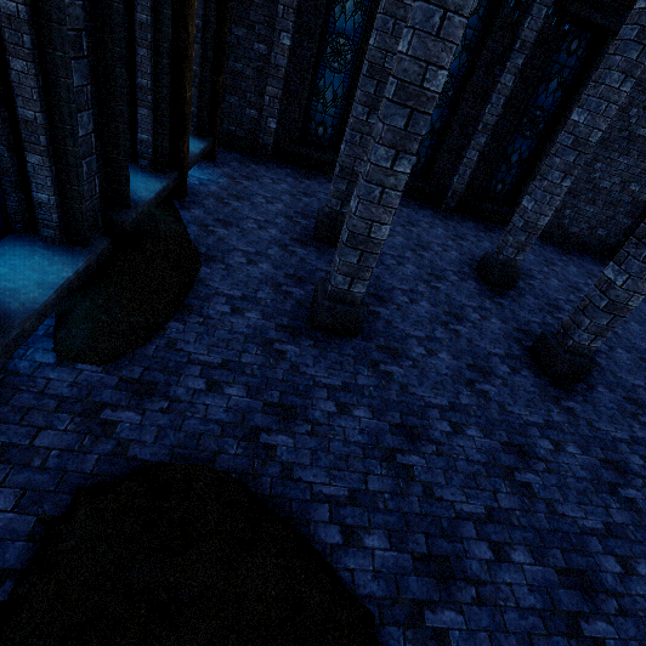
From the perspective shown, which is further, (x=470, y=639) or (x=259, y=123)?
(x=259, y=123)

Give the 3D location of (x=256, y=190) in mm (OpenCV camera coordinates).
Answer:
(-1580, -3182, 9645)

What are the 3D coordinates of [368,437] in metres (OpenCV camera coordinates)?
(0.52, 1.30, 4.30)

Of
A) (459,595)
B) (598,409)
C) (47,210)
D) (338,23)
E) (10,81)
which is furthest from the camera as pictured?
(338,23)

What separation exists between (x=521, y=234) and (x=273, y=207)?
5440mm

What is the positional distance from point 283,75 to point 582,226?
10643mm

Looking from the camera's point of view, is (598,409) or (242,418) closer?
(242,418)

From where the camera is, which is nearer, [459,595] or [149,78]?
[459,595]

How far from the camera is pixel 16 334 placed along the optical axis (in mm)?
3494

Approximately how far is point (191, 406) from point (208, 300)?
195 cm

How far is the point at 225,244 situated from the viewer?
23.0 feet

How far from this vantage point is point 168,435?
3.70m

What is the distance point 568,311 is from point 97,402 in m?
9.46

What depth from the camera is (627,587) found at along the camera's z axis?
3.60 metres

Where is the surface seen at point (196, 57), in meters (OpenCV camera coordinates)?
(-2.65, -5.55, 8.60)

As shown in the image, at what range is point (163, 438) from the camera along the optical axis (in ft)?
12.0

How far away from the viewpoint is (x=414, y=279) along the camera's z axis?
26.2ft

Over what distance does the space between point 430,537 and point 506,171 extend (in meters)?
12.3

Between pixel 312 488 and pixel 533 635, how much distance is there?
2.19 meters

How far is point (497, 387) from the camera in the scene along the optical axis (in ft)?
18.7

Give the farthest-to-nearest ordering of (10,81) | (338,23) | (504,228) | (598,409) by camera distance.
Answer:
(504,228)
(338,23)
(598,409)
(10,81)

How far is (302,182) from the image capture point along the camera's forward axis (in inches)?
437

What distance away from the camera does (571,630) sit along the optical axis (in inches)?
124
